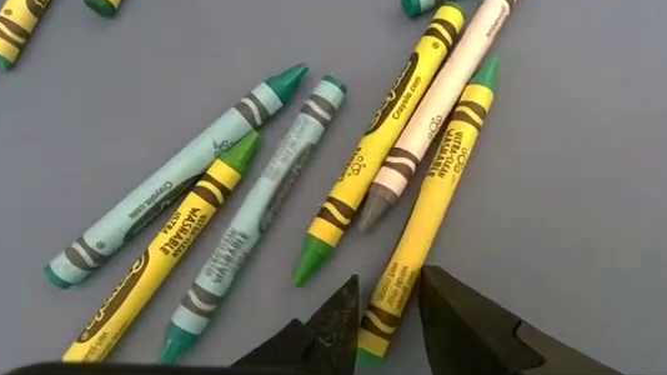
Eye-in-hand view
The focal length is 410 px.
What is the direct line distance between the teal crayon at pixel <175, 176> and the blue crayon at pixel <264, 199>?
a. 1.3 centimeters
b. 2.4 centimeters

b

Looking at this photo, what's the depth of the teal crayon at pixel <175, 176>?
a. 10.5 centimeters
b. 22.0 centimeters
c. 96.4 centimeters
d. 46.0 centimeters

a

